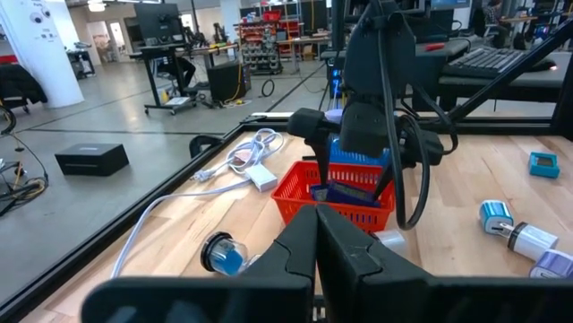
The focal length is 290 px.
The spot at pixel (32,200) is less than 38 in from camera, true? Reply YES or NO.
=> NO
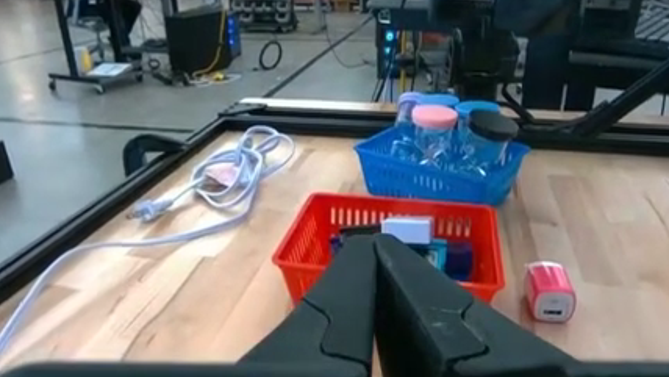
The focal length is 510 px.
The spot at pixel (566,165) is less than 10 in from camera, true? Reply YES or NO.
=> NO
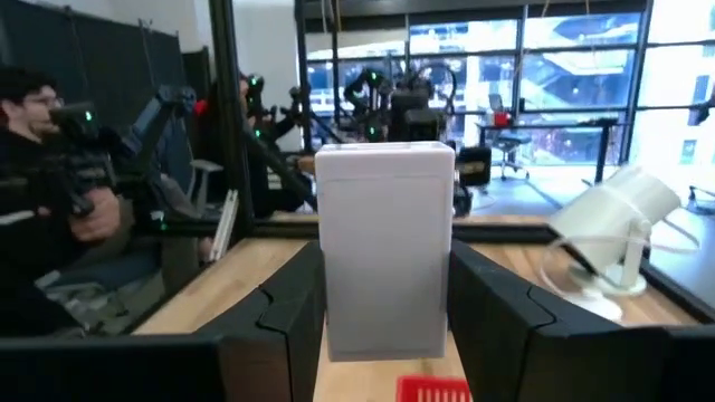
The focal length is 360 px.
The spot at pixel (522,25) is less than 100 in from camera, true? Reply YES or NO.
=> NO
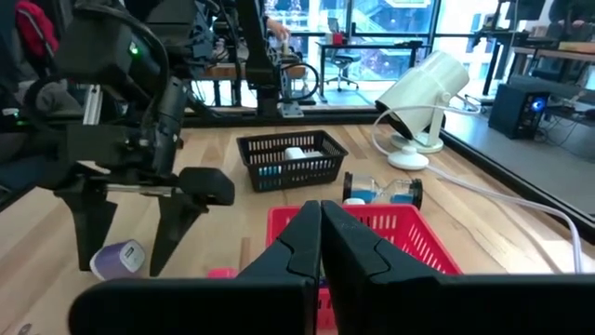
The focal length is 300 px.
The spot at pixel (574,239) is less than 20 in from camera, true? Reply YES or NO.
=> YES
